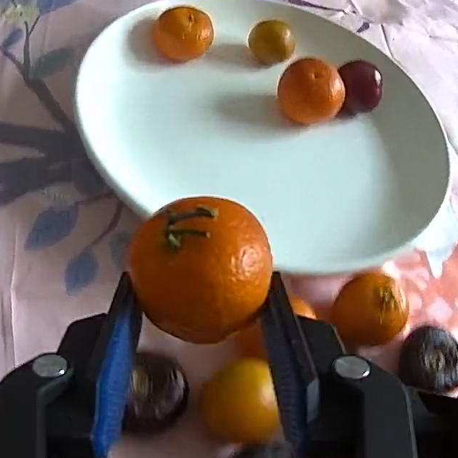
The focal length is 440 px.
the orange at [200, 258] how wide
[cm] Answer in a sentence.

Measured across, the orange at [200, 258] comes to 3.4 cm.

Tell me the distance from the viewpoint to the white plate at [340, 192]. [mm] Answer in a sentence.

The camera is separated from the white plate at [340, 192] by 269 mm.

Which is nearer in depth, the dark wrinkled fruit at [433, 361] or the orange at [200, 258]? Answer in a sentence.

Of the dark wrinkled fruit at [433, 361] and the orange at [200, 258], the one in front from the camera's view is the orange.

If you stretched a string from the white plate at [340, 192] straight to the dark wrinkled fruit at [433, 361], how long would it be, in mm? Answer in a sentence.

The 3D distance between the white plate at [340, 192] and the dark wrinkled fruit at [433, 361] comes to 121 mm.

